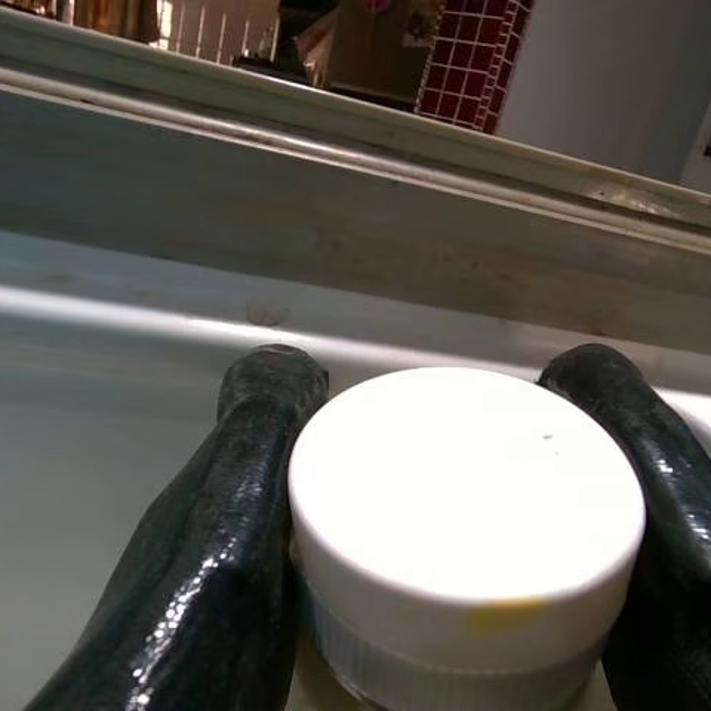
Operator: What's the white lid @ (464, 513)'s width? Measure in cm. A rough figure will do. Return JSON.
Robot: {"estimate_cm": 4}
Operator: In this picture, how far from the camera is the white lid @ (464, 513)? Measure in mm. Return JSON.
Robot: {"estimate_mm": 61}
